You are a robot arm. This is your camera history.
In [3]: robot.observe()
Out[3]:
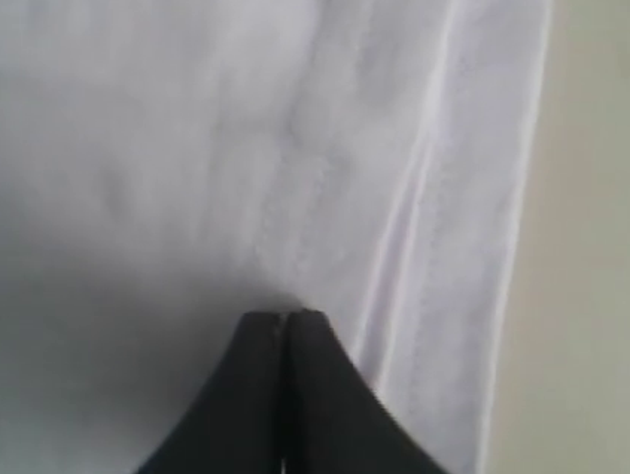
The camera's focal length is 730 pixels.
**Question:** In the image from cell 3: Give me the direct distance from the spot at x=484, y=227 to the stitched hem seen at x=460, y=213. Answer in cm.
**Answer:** 0.4 centimetres

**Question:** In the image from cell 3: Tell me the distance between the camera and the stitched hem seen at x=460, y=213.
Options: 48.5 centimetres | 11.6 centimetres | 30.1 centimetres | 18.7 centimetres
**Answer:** 11.6 centimetres

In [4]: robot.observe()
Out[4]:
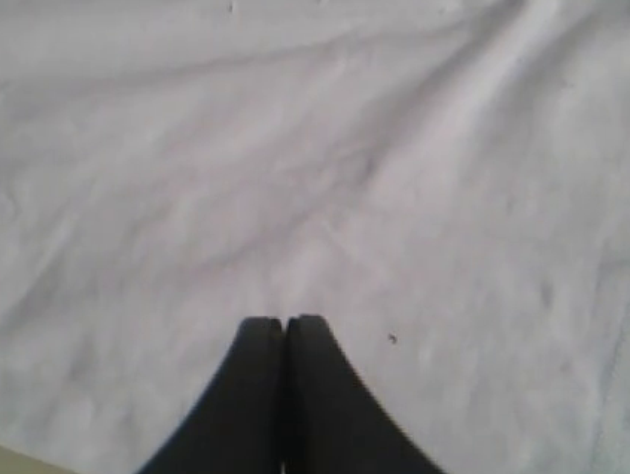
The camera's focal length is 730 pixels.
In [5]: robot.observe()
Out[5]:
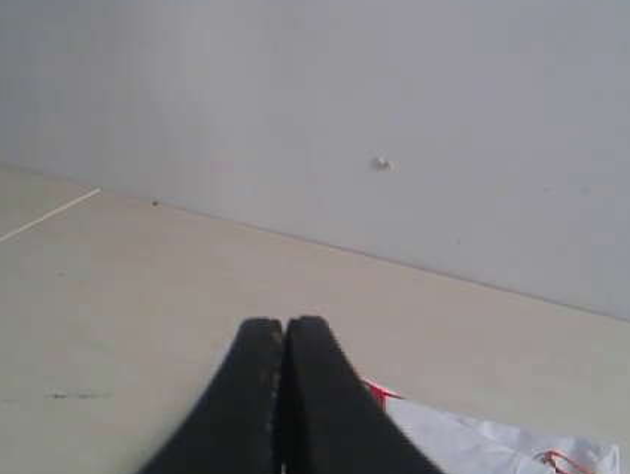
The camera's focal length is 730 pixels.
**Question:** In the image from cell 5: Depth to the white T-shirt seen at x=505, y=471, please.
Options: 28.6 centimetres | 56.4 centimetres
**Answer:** 56.4 centimetres

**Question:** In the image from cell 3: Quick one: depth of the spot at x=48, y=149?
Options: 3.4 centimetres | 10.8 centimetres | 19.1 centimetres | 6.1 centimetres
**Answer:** 10.8 centimetres

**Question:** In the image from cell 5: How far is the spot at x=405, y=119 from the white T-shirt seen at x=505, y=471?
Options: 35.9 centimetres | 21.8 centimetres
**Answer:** 35.9 centimetres

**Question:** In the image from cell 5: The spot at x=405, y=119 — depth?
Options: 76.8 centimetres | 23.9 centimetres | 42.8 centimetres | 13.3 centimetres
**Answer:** 76.8 centimetres

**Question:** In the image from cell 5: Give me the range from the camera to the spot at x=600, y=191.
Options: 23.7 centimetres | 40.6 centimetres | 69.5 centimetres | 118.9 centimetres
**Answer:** 69.5 centimetres

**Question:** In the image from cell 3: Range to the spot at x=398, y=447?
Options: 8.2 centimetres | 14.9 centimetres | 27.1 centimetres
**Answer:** 8.2 centimetres

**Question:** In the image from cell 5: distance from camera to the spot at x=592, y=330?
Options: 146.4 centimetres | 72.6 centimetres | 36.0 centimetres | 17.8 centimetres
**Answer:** 72.6 centimetres

